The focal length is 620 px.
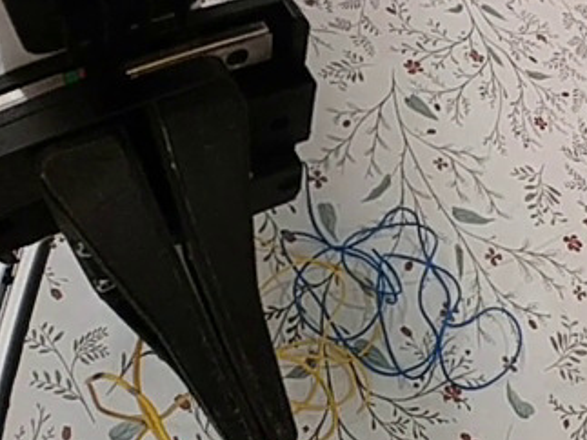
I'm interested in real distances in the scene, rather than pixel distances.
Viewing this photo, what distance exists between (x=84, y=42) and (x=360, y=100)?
378mm

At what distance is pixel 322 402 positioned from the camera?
35.5 cm

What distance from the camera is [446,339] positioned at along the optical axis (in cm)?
39.2

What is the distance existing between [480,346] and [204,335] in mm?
310

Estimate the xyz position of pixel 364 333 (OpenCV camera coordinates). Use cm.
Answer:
(4.4, 7.2, 38.5)

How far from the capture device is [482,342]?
39.5cm

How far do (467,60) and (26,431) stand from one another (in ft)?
1.57

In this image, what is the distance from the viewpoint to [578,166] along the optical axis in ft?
1.66

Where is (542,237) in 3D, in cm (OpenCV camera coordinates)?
(19.3, 1.2, 45.4)

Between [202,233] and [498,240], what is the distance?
1.184ft

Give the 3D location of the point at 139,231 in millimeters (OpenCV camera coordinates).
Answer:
(-32, 2, 125)

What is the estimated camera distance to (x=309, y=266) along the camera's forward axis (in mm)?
404

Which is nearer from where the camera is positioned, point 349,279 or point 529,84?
point 349,279

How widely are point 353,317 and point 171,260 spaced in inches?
10.89

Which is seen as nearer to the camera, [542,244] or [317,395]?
[317,395]

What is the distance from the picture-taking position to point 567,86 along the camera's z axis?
0.57 metres

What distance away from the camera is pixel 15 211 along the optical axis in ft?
0.48

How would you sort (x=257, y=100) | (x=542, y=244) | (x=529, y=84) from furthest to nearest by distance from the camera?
(x=529, y=84) > (x=542, y=244) > (x=257, y=100)

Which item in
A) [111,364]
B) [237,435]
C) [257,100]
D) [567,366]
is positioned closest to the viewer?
[237,435]

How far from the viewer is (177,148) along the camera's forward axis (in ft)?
0.42

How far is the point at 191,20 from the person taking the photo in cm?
14.6

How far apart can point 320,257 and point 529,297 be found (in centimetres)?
15.5

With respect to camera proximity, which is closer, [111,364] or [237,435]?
[237,435]
